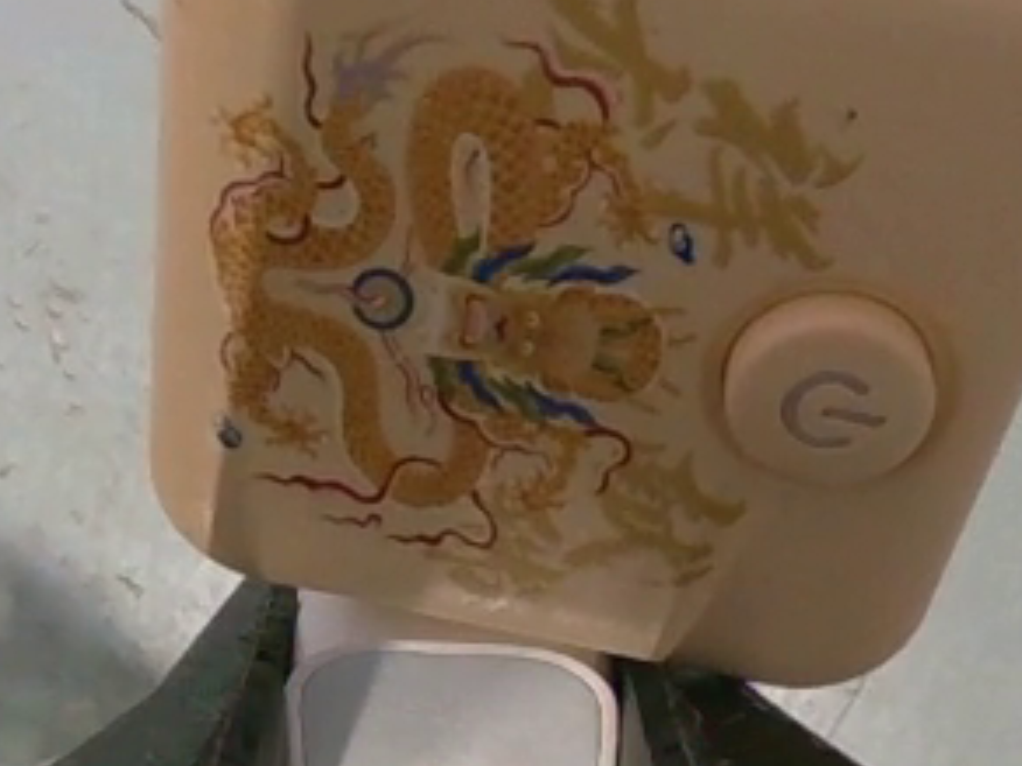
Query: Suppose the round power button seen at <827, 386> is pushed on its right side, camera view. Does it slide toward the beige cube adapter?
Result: Yes
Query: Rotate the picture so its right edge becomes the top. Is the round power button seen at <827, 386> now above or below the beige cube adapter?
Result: Above
